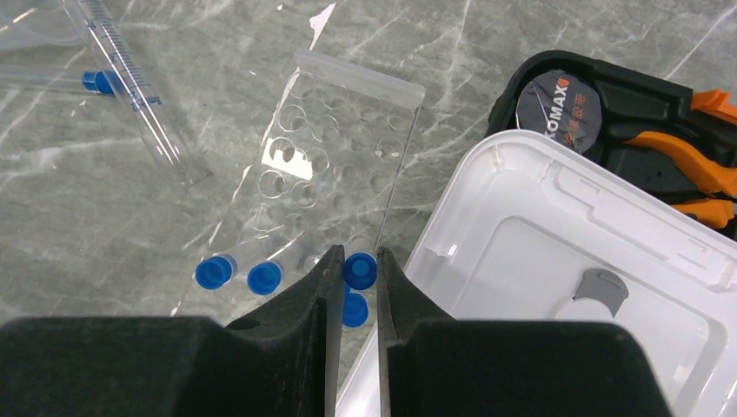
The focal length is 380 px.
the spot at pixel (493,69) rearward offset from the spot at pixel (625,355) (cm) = 21.3
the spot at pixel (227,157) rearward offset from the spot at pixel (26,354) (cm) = 20.6
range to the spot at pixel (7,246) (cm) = 23.2
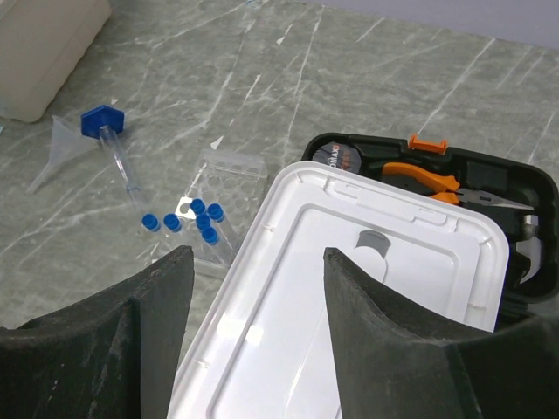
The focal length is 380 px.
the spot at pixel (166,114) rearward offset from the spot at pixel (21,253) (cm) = 7.4
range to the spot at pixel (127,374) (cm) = 8.1
